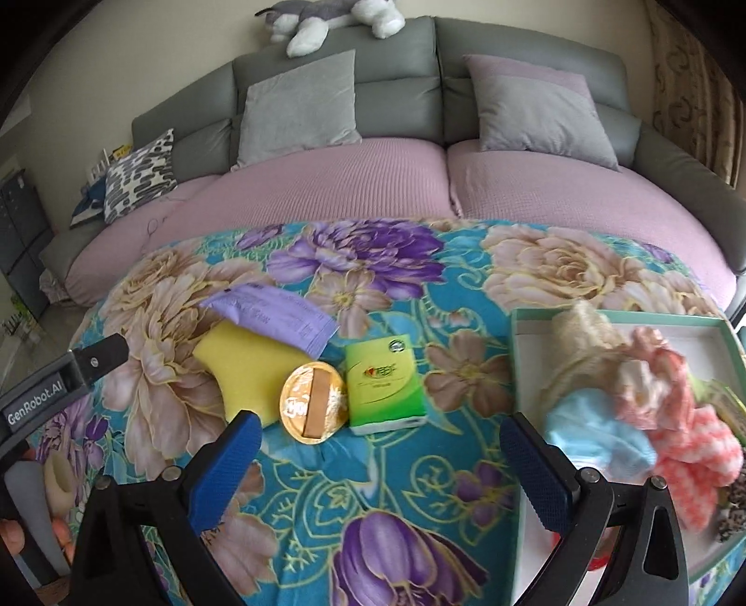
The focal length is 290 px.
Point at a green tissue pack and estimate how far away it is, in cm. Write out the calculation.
Location: (384, 386)
Edges: (347, 390), (420, 379)
Apparent span = sqrt((420 - 347)^2 + (390 - 379)^2) = 74 px
Real span ≈ 4.7 cm
Distance = focal length * real span / apparent span = 290 * 4.7 / 74 = 18.4 cm
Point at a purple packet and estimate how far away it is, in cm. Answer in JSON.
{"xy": [278, 314], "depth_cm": 19.9}
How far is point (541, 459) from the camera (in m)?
0.075
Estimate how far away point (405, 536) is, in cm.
13.7
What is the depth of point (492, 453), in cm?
16.1
